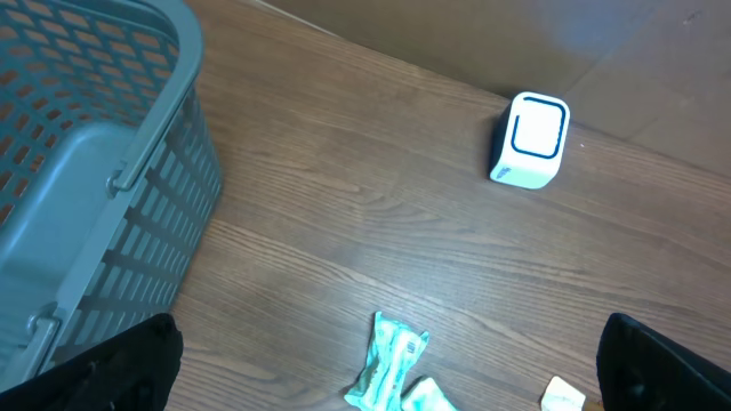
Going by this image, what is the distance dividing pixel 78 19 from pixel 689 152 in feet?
2.888

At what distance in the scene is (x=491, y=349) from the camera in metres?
0.513

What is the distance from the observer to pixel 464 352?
50.9 centimetres

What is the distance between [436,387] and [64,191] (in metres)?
0.575

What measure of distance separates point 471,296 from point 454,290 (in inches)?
1.03

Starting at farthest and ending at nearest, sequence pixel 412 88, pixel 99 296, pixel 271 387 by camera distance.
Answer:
pixel 412 88
pixel 271 387
pixel 99 296

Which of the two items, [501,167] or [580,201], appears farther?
[580,201]

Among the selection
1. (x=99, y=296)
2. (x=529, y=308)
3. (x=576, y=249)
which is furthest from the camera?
(x=576, y=249)

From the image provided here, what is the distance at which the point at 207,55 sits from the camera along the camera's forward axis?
0.618 meters

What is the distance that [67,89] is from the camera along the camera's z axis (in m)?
0.474

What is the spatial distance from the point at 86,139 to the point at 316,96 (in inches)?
13.77

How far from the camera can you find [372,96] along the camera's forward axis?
624mm

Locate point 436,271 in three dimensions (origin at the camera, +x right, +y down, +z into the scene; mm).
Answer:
(101, 94, 541)

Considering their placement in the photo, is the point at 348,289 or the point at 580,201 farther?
the point at 580,201

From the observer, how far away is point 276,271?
0.518 meters

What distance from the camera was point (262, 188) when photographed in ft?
1.817

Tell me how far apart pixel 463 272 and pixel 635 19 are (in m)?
0.393

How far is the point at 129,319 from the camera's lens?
1.149 ft

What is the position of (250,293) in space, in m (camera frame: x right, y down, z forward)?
(-0.160, 0.119, 0.505)

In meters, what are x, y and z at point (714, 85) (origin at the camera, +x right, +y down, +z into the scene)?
(0.469, -0.165, 0.498)

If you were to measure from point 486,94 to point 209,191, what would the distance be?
0.480 m

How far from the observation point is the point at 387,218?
55.9cm

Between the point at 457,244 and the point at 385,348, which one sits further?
the point at 457,244
